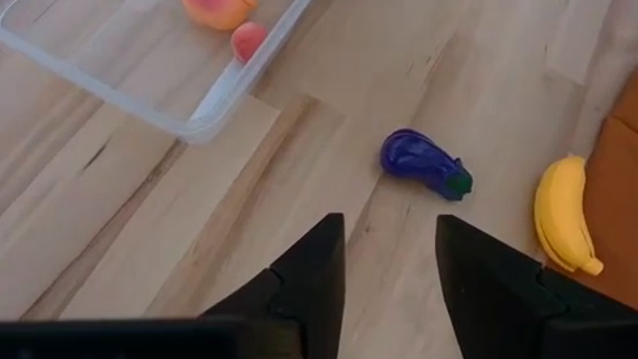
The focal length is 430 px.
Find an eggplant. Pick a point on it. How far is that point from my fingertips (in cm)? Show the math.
Where the fingertips would meet: pixel (393, 240), depth ~ 11.0 cm
Eggplant: pixel (425, 163), depth ~ 31.2 cm
Ahead = object depth - fingertip depth = 31.2 - 11.0 = 20.2 cm
Right of the fingertips ~ 4.2 cm
Down from the fingertips ~ -2.1 cm
Straight-line distance = sqrt(ahead**2 + right**2 + down**2) = sqrt(20.2**2 + 4.2**2 + (-2.1)**2) = 20.7 cm
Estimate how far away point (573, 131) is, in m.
0.383
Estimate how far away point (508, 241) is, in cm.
33.2
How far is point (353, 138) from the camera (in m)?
0.336
